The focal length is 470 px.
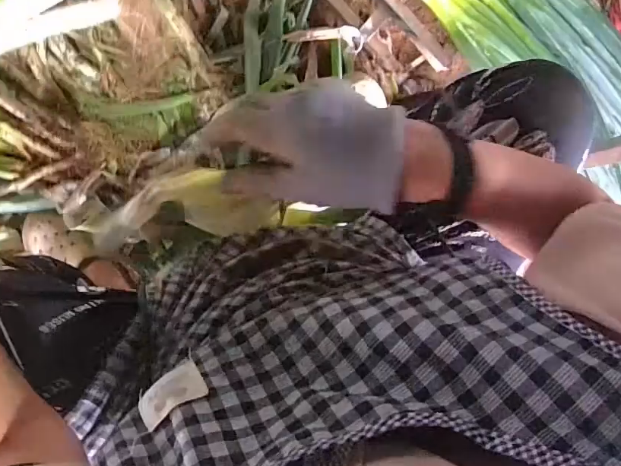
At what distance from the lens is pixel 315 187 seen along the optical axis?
0.300 m

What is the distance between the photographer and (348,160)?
29.2 cm

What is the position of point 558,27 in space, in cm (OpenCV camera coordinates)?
(47.4, -32.6, 69.5)

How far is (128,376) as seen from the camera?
15.19 inches

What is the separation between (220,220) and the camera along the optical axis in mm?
633

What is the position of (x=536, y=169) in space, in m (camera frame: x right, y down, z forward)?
(0.180, -0.041, 0.331)

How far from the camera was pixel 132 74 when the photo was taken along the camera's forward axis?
675mm

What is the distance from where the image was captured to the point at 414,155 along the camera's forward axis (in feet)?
0.945

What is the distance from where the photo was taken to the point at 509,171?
32.1 centimetres

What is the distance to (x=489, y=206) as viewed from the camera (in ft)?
1.048

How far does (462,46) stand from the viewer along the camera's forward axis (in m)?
0.686
